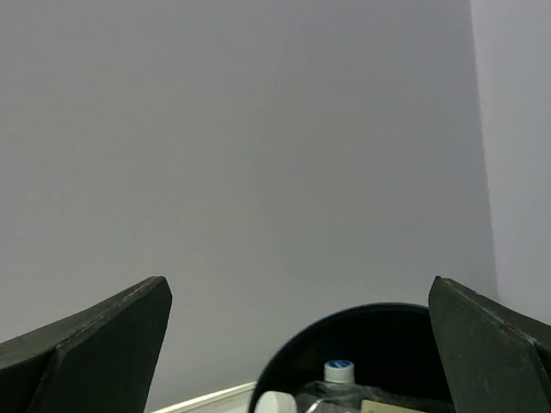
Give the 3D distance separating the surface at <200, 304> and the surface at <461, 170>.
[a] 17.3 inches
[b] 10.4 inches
a

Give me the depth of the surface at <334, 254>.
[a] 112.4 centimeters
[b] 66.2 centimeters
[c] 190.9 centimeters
b

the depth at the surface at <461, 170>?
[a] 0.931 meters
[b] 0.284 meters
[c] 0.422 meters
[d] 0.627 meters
d

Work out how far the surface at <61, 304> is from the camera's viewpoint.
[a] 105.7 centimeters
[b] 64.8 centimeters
b

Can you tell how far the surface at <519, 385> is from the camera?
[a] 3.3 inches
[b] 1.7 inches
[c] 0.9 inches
a

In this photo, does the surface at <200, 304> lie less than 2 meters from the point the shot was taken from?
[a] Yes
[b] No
a

